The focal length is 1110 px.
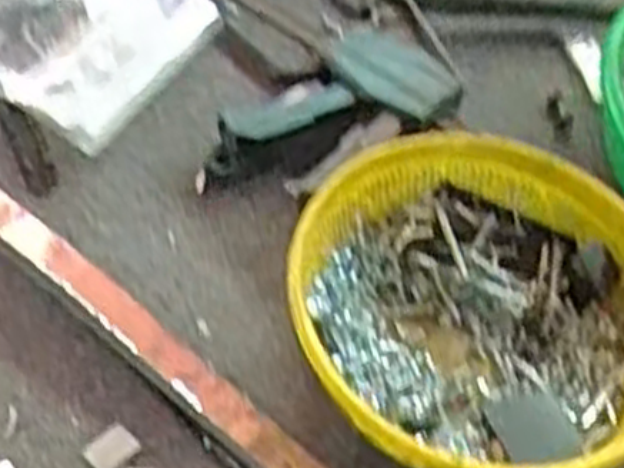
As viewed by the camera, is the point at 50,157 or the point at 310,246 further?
the point at 50,157

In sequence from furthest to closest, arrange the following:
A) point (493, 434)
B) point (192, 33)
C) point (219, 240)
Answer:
1. point (192, 33)
2. point (219, 240)
3. point (493, 434)

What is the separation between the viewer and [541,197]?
0.607 metres

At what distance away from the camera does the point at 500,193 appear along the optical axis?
606mm

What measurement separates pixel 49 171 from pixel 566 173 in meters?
0.287

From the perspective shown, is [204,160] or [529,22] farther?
[529,22]

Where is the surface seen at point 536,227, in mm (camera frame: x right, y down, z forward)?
(118, -4, 606)

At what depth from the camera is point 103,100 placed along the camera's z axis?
0.656 meters

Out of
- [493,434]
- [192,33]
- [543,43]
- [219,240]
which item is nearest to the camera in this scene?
[493,434]

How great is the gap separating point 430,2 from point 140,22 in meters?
0.199

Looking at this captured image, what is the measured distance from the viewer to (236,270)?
59.4 cm

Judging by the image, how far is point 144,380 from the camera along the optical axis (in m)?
0.555

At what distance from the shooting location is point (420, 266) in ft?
1.952

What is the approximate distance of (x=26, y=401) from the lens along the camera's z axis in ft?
1.793

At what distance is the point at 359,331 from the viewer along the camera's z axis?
56.9 cm

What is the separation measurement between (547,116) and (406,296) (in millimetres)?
177

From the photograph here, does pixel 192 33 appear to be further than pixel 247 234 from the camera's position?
Yes

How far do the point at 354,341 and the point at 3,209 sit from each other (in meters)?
0.207

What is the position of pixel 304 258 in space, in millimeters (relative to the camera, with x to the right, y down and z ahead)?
(-4, 12, 545)

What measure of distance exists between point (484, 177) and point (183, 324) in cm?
17.8

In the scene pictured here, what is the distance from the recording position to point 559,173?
60.7 cm

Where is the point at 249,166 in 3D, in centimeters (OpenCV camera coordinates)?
(-3.6, -3.8, 62.9)

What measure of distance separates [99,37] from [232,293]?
0.601ft
